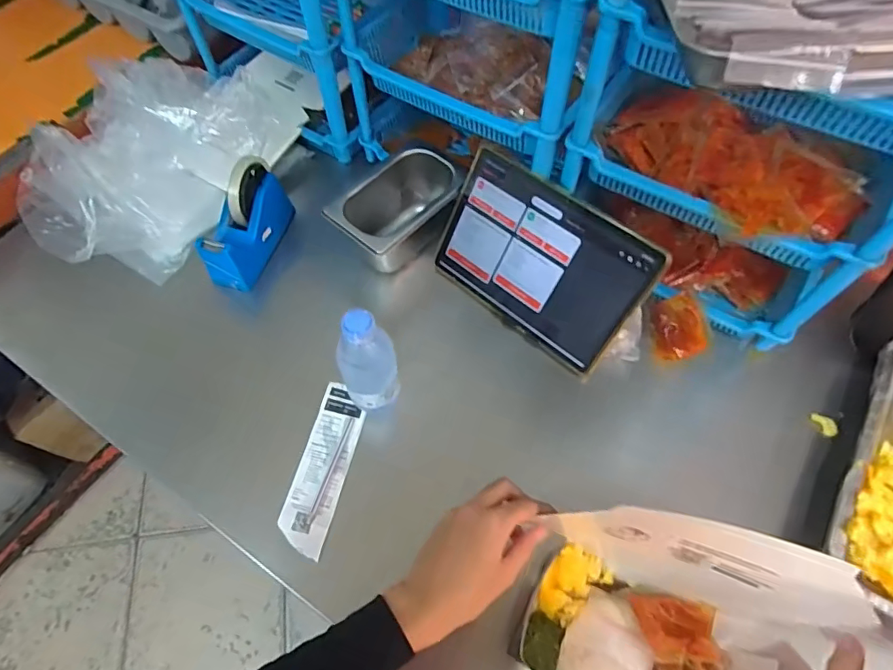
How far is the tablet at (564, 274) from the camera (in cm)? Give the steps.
Edges: (461, 189), (643, 304)
Actual size ≈ 25.7 cm
Size in pixels = sqrt((643 - 461)^2 + (304 - 189)^2) = 215 px
Focal length ≈ 510 px
Depth = focal length * actual size / size in pixels = 510 * 25.7 / 215 = 61.0 cm
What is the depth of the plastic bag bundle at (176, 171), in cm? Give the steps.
Edges: (242, 72), (70, 263)
Actual size ≈ 37.2 cm
Size in pixels = sqrt((242 - 70)^2 + (263 - 72)^2) = 257 px
Depth = focal length * actual size / size in pixels = 510 * 37.2 / 257 = 73.8 cm
